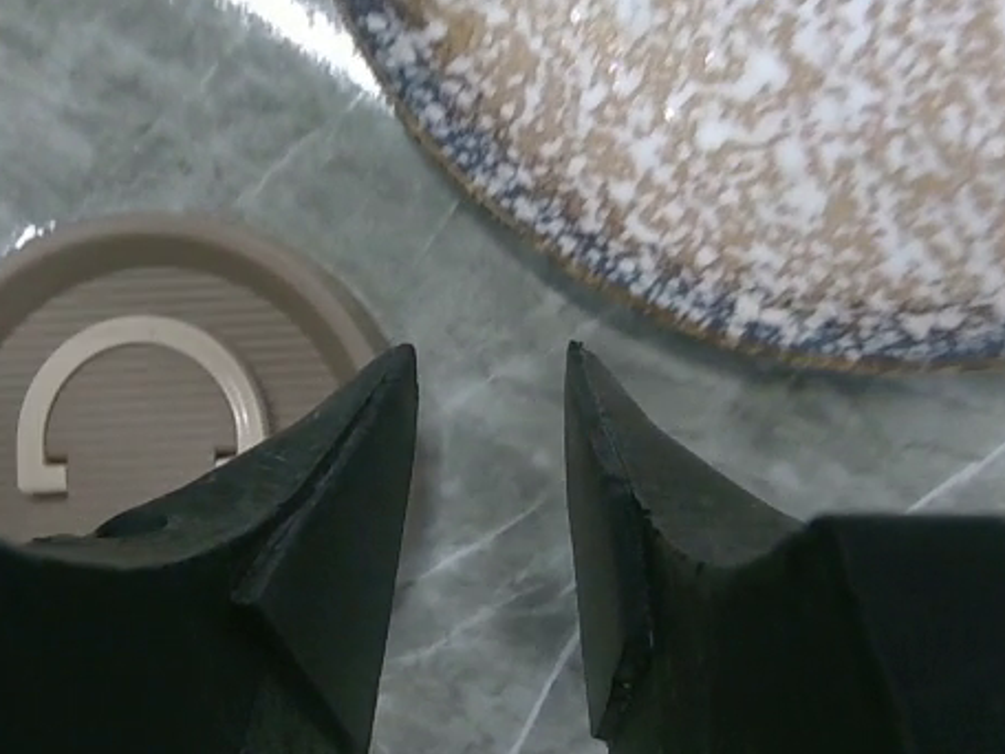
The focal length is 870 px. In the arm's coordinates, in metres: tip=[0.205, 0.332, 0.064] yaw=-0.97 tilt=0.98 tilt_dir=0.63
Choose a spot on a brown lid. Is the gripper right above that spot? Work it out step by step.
Brown lid: pixel (131, 351)
Where the gripper would land: (507, 366)
Gap right in the image ~ -0.081 m
Gap up in the image ~ 0.004 m
Image right, in the arm's axes = (cos(yaw), sin(yaw)) = (cos(-0.97), sin(-0.97)) = (0.565, -0.825)
Image up, in the arm's axes = (-sin(yaw), cos(yaw)) = (0.825, 0.565)
Move = gap right * image right + gap up * image up = -0.081 * (0.565, -0.825) + 0.004 * (0.825, 0.565) = (-0.042, 0.069) m
Goal = tip + move = (0.205, 0.332) + (-0.042, 0.069) = (0.163, 0.401) m
Distance to move = sqrt((-0.042)**2 + 0.069**2) = 0.081 m
Lined up (within 0.02 m)? 0.081 >= 0.02, so no
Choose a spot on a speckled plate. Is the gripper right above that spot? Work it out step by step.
Speckled plate: pixel (812, 36)
Where the gripper would land: (507, 366)
Gap right in the image ~ 0.071 m
Gap up in the image ~ 0.076 m
Image right, in the arm's axes = (cos(yaw), sin(yaw)) = (cos(-0.97), sin(-0.97)) = (0.565, -0.825)
Image up, in the arm's axes = (-sin(yaw), cos(yaw)) = (0.825, 0.565)
Move = gap right * image right + gap up * image up = 0.071 * (0.565, -0.825) + 0.076 * (0.825, 0.565) = (0.103, -0.016) m
Goal = tip + move = (0.205, 0.332) + (0.103, -0.016) = (0.308, 0.316) m
Distance to move = sqrt(0.103**2 + (-0.016)**2) = 0.104 m
Lined up (within 0.02 m)? 0.104 >= 0.02, so no
